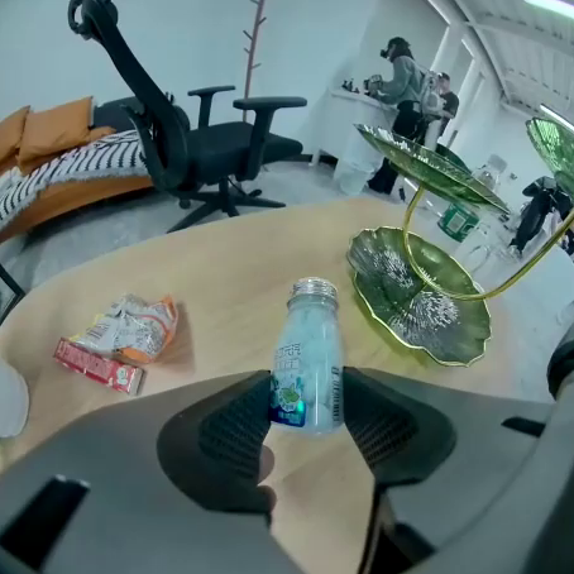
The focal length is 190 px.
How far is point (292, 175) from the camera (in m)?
1.63
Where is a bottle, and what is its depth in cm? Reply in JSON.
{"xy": [306, 369], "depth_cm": 8.9}
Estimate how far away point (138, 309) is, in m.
0.15
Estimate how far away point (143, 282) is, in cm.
19.5
